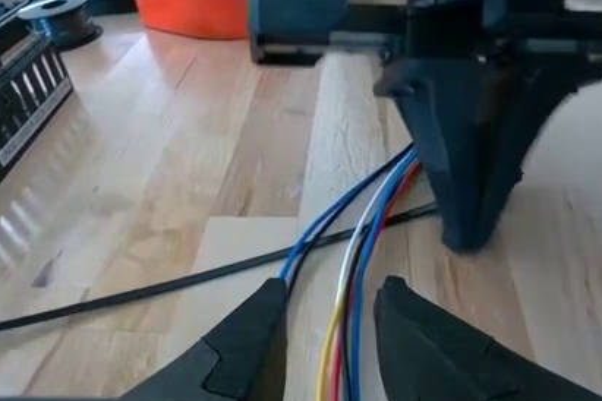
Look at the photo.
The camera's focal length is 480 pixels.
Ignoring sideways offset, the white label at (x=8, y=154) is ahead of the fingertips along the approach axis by 0.194 metres.
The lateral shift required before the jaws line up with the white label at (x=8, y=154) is 0.183 metres left.
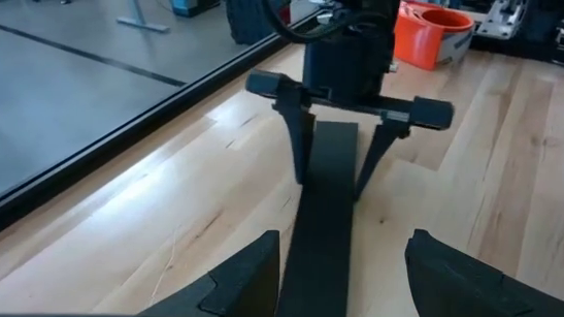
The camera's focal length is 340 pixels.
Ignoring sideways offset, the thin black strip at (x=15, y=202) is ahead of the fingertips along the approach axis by 0.191 metres.
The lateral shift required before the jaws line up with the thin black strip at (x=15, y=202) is 0.290 metres left.
